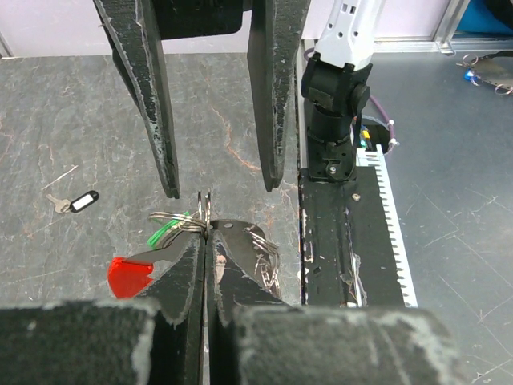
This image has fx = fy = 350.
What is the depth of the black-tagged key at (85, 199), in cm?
52.5
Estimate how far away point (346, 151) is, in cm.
53.8
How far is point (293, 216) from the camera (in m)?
0.491
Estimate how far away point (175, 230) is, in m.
0.140
